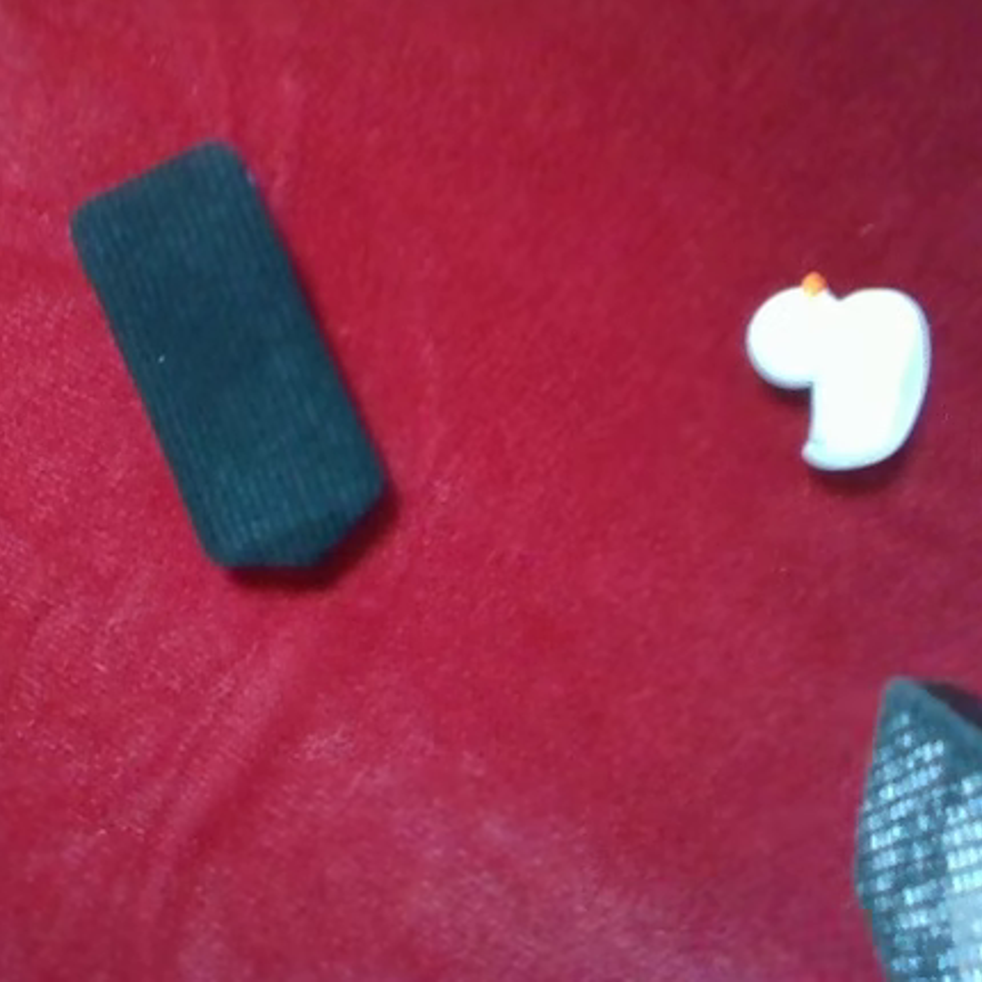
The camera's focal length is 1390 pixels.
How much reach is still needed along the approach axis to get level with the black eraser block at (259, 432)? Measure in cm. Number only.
26.0
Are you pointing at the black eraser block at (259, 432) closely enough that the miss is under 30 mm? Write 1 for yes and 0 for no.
0
